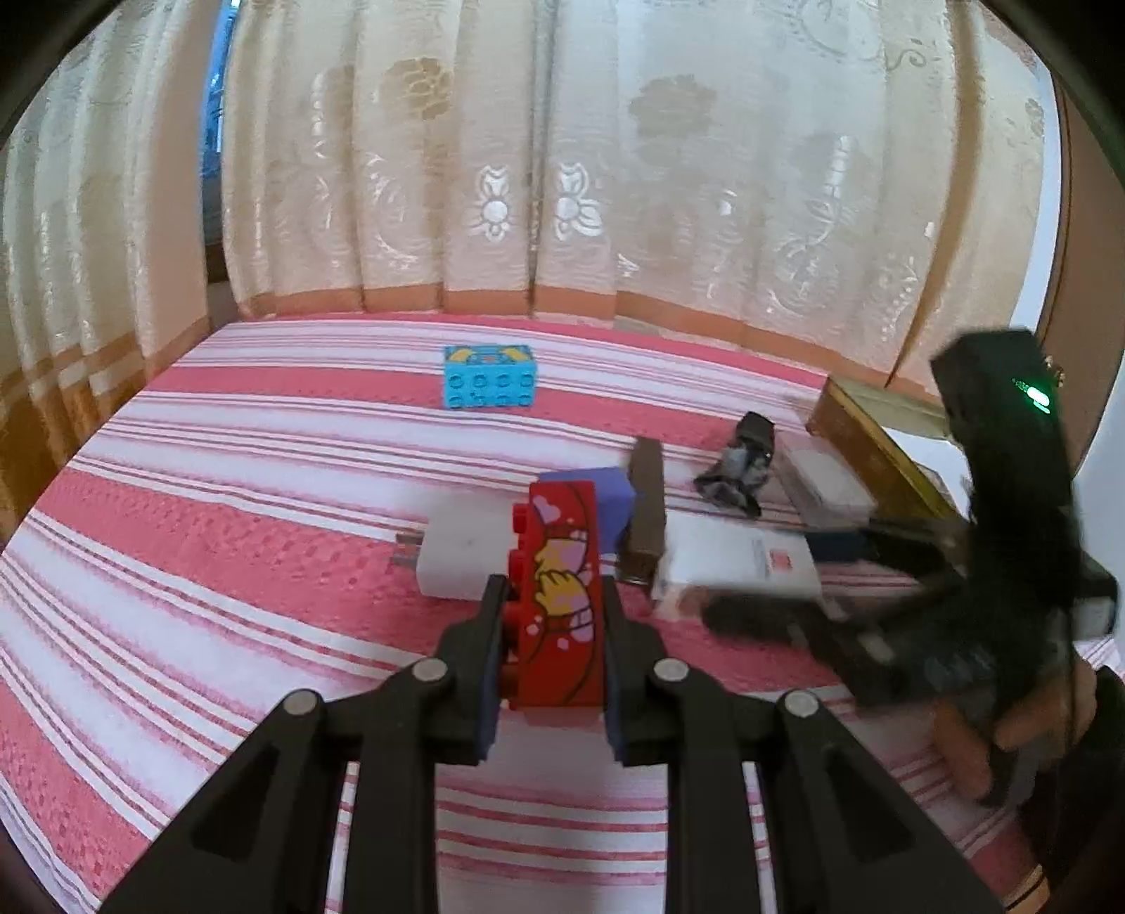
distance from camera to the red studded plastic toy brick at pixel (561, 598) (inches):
4.0
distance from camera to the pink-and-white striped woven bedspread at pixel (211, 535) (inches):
6.9
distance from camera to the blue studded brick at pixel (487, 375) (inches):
11.0
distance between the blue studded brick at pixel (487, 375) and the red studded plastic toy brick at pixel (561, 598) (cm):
20.9
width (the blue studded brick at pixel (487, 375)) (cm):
6.3
